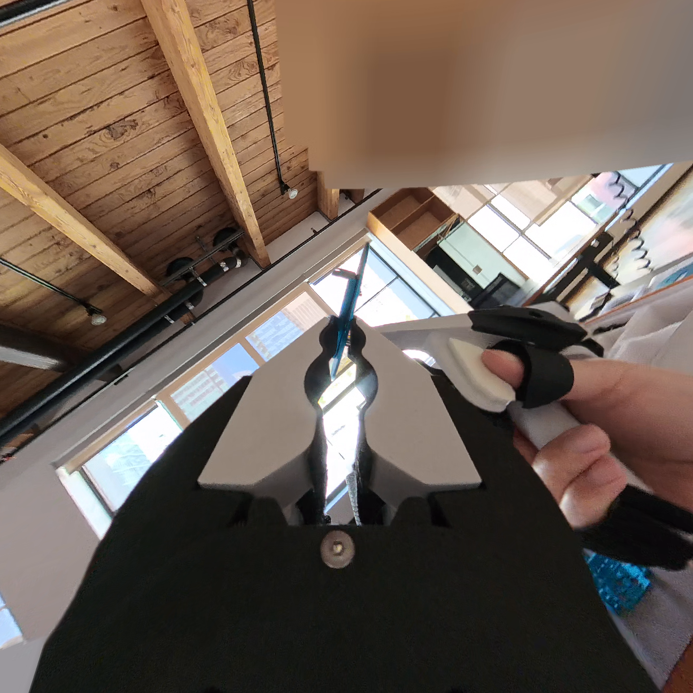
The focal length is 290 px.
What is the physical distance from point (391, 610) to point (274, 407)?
5.3 cm

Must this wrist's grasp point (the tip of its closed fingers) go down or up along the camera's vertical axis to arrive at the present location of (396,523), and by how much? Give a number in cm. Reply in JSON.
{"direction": "down", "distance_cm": 4.8}

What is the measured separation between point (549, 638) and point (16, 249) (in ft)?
10.64

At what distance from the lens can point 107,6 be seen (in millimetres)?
1553

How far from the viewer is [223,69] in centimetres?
213.4

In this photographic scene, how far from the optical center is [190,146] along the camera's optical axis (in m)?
2.38

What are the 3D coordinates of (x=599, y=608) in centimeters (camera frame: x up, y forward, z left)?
(-4.2, 4.6, -4.0)

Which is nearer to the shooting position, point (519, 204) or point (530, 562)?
point (530, 562)

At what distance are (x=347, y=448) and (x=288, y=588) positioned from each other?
3.98 metres

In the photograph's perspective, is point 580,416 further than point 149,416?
No

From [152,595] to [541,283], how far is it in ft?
9.45

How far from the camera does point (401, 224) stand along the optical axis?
4138 mm

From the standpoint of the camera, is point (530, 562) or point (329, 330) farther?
point (329, 330)

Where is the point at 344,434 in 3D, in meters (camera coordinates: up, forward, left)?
(-1.165, 3.855, 0.026)

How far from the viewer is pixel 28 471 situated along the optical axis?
125.89 inches

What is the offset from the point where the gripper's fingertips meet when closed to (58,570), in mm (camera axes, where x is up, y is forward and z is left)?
(-2312, 2826, 2948)

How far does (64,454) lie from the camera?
3.28m

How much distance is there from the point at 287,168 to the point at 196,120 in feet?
4.19

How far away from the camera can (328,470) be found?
3.71m

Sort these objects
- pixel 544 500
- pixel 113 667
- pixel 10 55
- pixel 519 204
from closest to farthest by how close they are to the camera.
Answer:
pixel 113 667 < pixel 544 500 < pixel 10 55 < pixel 519 204

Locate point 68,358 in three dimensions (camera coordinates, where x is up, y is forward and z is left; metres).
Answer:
(-0.118, 2.747, 2.631)

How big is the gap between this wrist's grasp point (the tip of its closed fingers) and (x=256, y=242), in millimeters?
3636

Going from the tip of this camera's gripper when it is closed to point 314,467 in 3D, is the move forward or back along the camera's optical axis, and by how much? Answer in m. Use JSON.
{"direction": "back", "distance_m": 0.080}

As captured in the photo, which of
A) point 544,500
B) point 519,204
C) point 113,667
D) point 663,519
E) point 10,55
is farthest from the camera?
point 519,204

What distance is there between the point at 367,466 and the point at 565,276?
2696mm

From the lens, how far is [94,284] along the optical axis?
272.8 cm

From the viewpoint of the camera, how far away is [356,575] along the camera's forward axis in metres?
0.05
